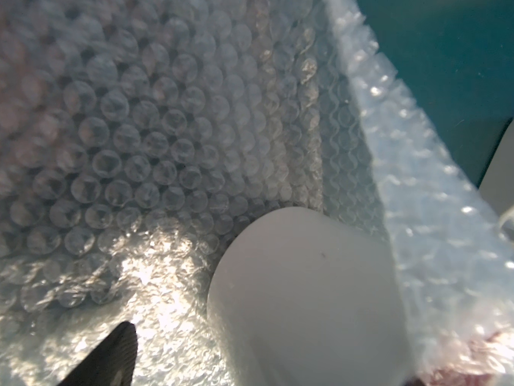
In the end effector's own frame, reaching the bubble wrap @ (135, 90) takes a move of 3.7 centimetres left, 7.1 centimetres up and 2.9 centimetres forward.
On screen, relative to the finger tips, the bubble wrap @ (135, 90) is higher.
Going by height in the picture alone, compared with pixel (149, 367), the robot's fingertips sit higher.
